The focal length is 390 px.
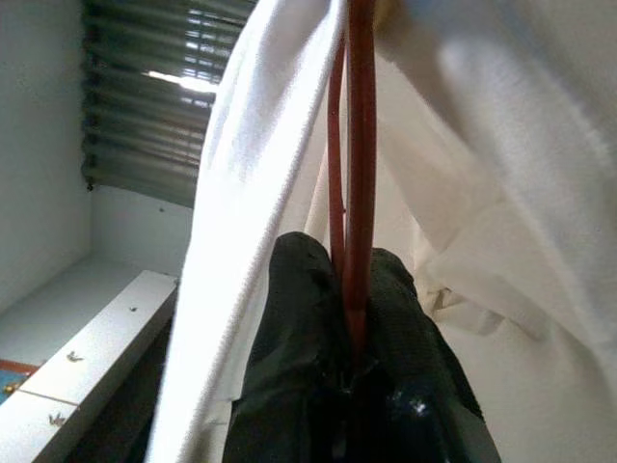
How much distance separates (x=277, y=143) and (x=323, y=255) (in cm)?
2.5

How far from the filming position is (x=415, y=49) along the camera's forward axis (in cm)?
8.3

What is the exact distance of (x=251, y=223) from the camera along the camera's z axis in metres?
0.08

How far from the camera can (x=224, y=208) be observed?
0.09m

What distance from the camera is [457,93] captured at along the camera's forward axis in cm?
8.2

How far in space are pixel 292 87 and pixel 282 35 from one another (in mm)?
11

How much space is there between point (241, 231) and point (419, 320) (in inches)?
1.49

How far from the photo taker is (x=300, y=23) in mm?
77

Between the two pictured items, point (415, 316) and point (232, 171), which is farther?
point (232, 171)

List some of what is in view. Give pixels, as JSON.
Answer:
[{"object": "red hanger", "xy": [356, 145]}]

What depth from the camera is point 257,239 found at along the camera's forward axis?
0.07 m

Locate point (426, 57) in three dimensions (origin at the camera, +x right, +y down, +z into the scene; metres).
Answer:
(0.025, -0.036, 0.082)

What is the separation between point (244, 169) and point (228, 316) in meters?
0.03

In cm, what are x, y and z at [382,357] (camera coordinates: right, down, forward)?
(1.2, 2.0, 6.0)

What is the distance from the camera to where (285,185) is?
75 millimetres

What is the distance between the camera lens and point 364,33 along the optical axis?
71 millimetres
